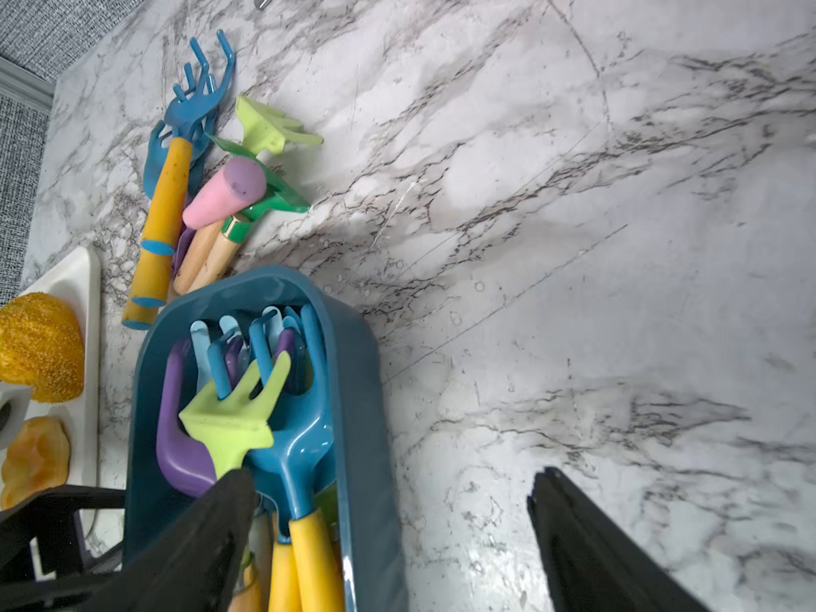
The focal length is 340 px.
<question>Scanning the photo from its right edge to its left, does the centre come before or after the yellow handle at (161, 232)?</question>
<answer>before</answer>
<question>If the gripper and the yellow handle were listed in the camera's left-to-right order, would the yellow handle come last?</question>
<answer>no</answer>
